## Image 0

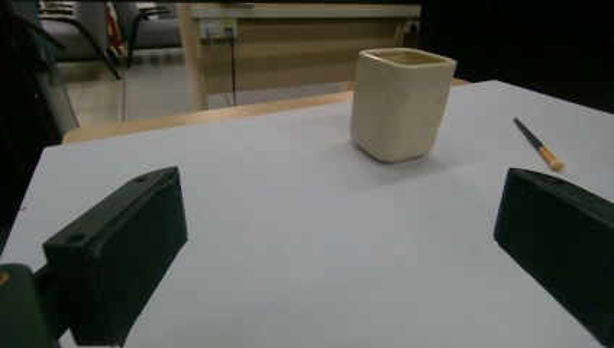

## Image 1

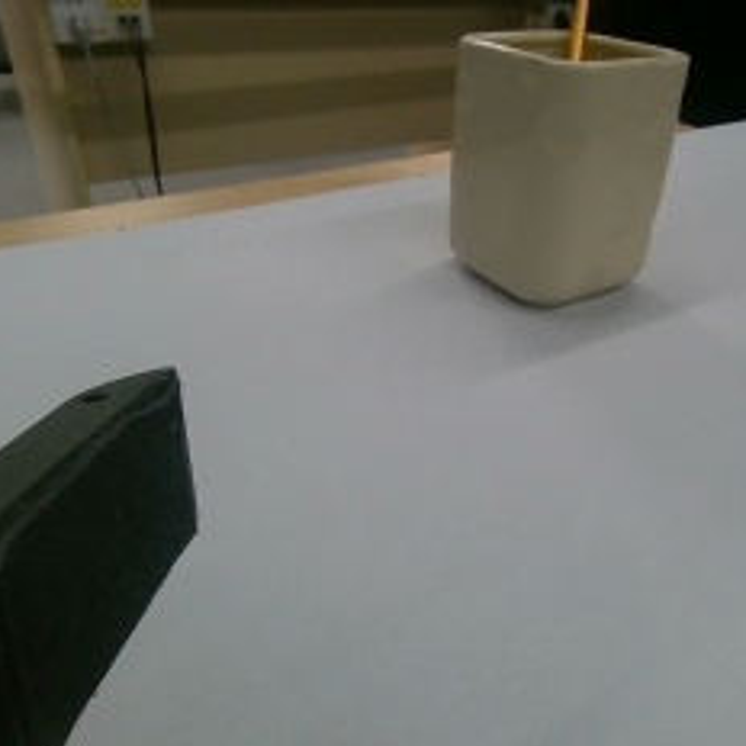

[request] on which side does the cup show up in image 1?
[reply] right
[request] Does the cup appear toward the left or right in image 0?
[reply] right
